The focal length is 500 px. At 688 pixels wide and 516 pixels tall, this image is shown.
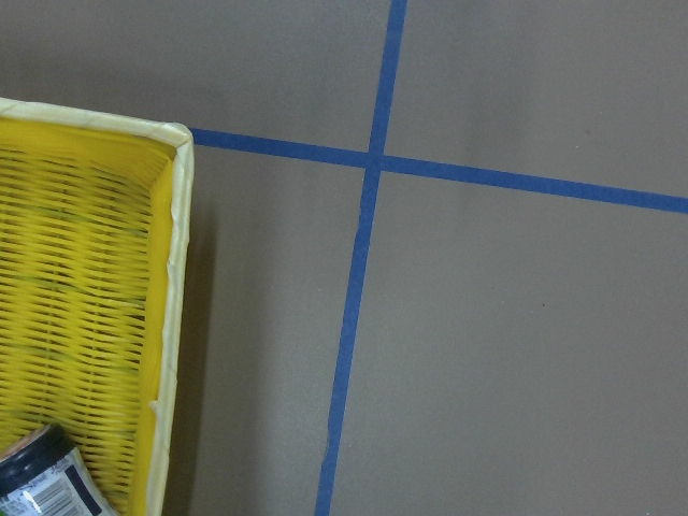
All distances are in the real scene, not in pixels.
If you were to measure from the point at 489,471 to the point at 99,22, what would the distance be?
15.25 inches

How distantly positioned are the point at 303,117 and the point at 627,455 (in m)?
0.314

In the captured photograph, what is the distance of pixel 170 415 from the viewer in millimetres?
259

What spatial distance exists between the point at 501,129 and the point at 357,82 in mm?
96

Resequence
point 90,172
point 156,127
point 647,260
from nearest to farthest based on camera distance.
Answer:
1. point 156,127
2. point 90,172
3. point 647,260

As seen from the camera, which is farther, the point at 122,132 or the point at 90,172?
the point at 90,172

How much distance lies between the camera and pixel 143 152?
258 millimetres

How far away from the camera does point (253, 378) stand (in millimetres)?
327

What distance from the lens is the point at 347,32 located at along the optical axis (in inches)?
12.18

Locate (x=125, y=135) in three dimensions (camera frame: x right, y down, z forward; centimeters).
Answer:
(-10.8, -6.0, 24.5)

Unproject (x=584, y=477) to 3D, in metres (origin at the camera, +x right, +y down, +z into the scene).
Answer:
(0.165, 0.152, 0.339)

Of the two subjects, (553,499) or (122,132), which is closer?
(122,132)

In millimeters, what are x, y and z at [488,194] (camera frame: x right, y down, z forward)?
(93, -40, 321)

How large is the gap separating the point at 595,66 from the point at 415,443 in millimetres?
272

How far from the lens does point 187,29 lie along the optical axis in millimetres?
308

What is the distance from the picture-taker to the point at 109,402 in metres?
0.316

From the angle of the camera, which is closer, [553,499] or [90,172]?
[90,172]

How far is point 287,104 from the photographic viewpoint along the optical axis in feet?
1.026

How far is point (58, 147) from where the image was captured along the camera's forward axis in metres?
0.278

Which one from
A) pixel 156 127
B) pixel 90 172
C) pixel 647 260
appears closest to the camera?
pixel 156 127

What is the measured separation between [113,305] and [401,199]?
195mm

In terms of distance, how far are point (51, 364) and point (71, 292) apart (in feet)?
0.160

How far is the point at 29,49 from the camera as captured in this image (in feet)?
1.012
